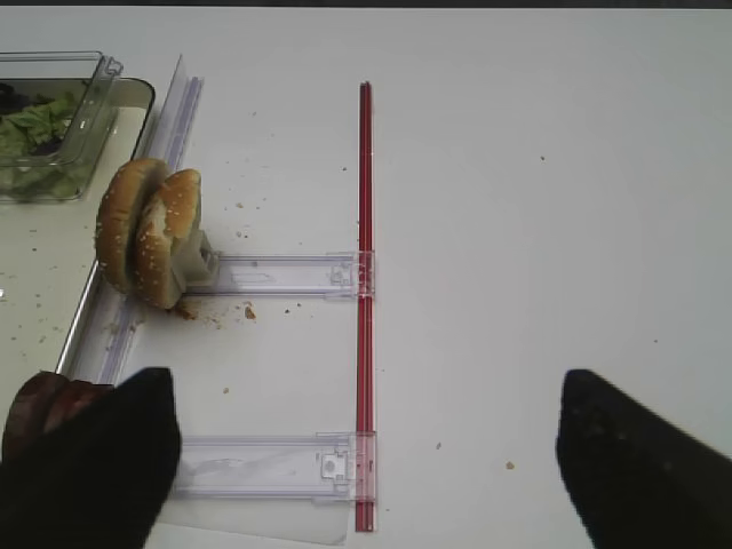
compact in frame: no
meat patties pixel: 45,406
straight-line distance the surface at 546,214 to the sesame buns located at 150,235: 0.30 m
